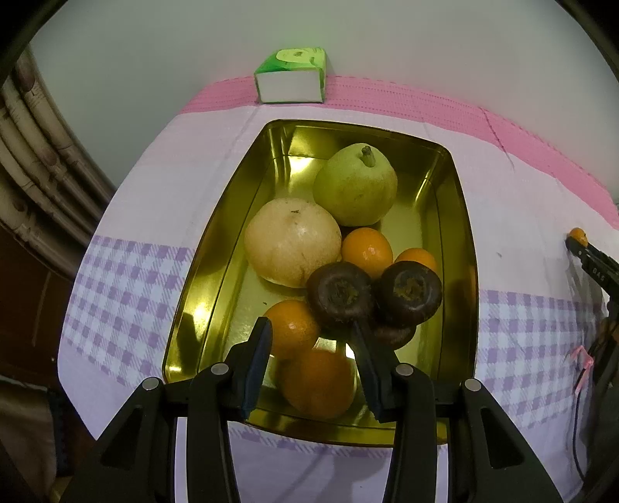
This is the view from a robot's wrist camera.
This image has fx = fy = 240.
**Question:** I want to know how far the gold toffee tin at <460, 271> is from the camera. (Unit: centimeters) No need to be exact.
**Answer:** 14 cm.

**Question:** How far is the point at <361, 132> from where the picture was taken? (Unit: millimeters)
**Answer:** 189 mm.

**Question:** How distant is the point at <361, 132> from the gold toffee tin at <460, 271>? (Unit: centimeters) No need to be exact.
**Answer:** 14 cm.

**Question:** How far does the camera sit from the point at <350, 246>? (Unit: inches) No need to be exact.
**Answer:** 6 in.

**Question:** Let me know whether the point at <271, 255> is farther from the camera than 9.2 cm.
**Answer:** Yes.

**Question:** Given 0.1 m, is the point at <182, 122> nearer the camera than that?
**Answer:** No.

